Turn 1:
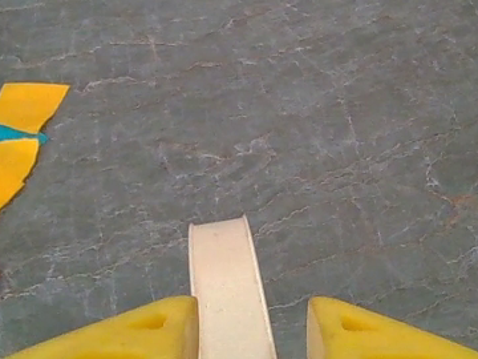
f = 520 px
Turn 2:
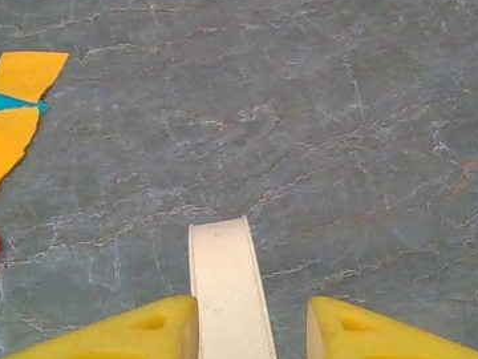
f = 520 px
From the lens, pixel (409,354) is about 0.073 meters away.
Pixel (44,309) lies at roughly 0.312 meters from the camera.
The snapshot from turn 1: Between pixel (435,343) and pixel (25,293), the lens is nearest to pixel (435,343).
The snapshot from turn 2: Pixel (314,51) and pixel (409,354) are 0.334 meters apart.
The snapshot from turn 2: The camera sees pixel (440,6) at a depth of 0.395 meters.
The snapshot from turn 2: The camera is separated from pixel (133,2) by 0.417 meters.
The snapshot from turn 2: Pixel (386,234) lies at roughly 0.317 meters from the camera.
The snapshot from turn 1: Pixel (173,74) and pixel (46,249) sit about 0.161 meters from each other.
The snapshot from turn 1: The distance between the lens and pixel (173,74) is 0.408 meters.
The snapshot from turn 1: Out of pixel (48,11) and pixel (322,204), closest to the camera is pixel (322,204).
